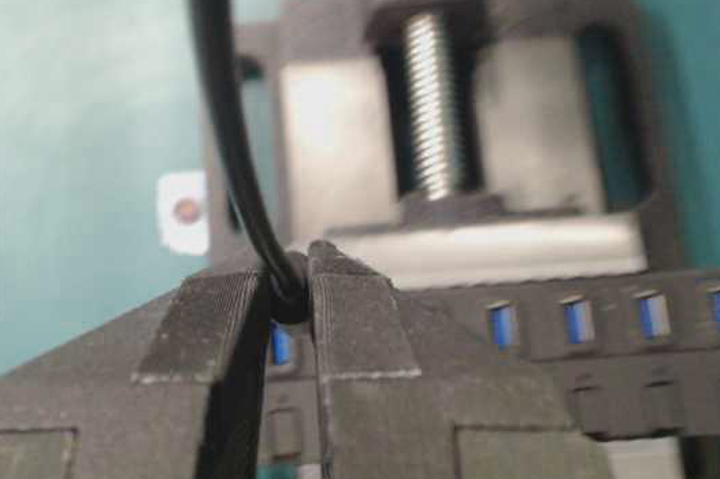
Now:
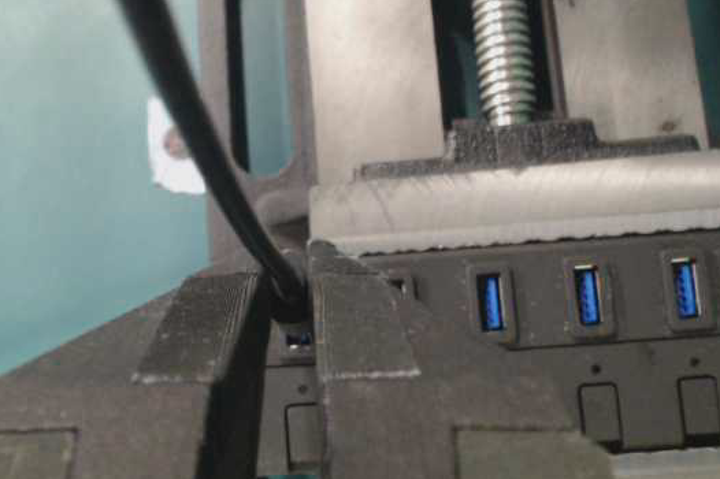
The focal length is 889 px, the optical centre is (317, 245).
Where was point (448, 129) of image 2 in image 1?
[396, 201]
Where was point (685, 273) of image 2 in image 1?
[574, 310]
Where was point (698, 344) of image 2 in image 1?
[587, 363]
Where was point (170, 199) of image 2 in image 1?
[175, 258]
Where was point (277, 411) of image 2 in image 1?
[262, 416]
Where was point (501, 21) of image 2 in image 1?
[440, 116]
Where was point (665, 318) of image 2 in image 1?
[560, 344]
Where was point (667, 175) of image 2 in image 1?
[561, 235]
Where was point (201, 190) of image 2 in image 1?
[203, 248]
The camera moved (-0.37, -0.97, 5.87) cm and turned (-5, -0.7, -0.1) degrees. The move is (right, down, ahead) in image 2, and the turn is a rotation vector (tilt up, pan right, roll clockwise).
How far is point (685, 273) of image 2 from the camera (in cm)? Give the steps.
Match in image 1: (574, 310)
Lens distortion: small
Without the rotation = (574, 310) rotated by (5, 0.7, 0.1) degrees = (585, 233)
Shift in x = 585 − 685 = -100 px
Pixels from centre = 585 − 317 = 268 px
Depth = (focal length × move right − pixels from centre × move ahead) ÷ shift = (889 × (-0.37) − 268 × 5.87) ÷ (-100) = (-328.93 − 1573.16) ÷ (-100) = -1902.09 ÷ (-100) = 19.0 cm
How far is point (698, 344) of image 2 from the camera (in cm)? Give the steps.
Match in image 1: (587, 363)
Lens distortion: small
Without the rotation = (587, 363) rotated by (5, 0.7, 0.1) degrees = (597, 286)
Shift in x = 597 − 698 = -101 px
Pixels from centre = 597 − 317 = 280 px
Depth = (focal length × move right − pixels from centre × move ahead) ÷ shift = (889 × (-0.37) − 280 × 5.87) ÷ (-101) = (-328.93 − 1643.6) ÷ (-101) = -1972.53 ÷ (-101) = 19.5 cm
